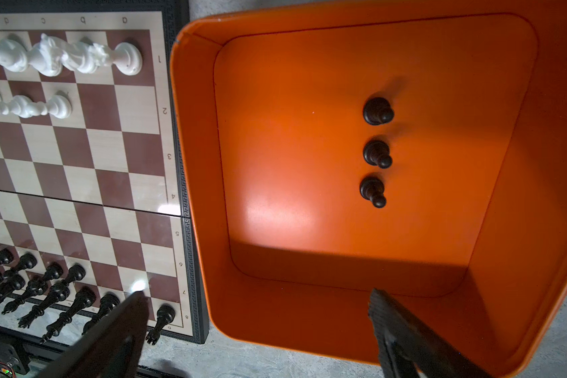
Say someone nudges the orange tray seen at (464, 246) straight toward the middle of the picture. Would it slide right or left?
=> Left
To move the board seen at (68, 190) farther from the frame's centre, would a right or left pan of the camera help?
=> Right
